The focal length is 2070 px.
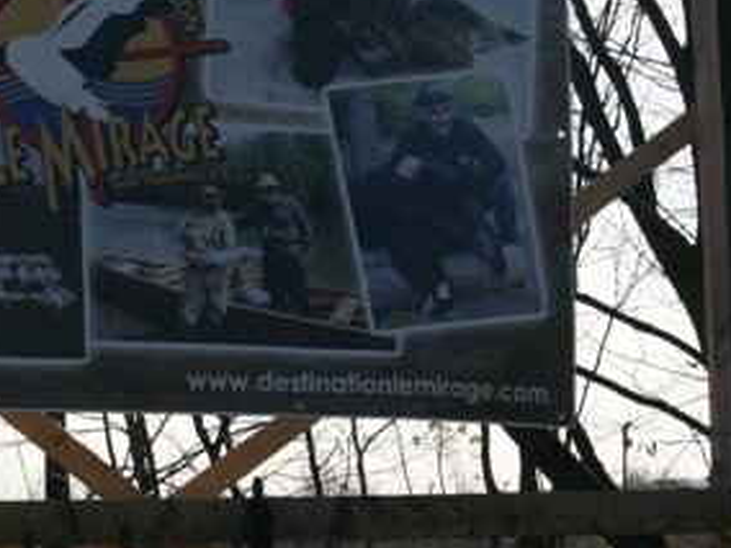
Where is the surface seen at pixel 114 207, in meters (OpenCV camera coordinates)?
(-0.62, -0.17, 5.11)

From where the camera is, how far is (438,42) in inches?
215

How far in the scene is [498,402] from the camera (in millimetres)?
5286

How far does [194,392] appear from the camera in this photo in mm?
5039

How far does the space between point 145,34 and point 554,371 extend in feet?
4.42

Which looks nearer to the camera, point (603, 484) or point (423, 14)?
point (423, 14)

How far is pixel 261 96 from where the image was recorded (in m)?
5.29

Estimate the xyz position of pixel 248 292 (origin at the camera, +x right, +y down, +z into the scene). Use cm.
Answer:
(-29, 4, 514)

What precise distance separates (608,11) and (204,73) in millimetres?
4484

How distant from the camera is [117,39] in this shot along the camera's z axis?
5179 millimetres

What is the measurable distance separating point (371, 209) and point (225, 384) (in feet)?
2.01

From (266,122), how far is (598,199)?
2.91 feet

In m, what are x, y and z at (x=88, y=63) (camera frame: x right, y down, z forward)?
(-0.69, -0.53, 5.15)

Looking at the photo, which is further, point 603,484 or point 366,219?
point 603,484

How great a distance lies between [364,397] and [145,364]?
1.82ft

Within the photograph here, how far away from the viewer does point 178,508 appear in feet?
15.2

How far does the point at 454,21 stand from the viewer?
5.48m

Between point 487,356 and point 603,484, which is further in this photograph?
point 603,484

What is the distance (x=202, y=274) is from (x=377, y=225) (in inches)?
18.9

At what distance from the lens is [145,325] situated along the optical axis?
504 centimetres

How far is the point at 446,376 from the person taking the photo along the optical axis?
5248 mm
